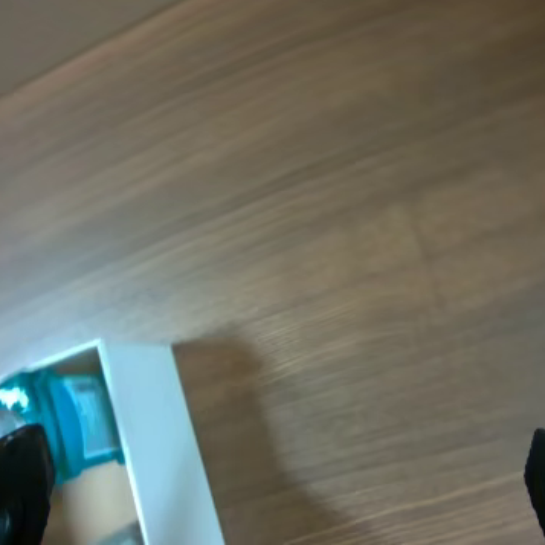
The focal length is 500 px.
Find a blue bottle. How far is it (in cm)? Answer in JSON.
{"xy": [60, 402], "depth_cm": 33.1}
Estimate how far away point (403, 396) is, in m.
0.377
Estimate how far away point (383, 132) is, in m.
0.420
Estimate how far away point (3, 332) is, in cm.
47.5
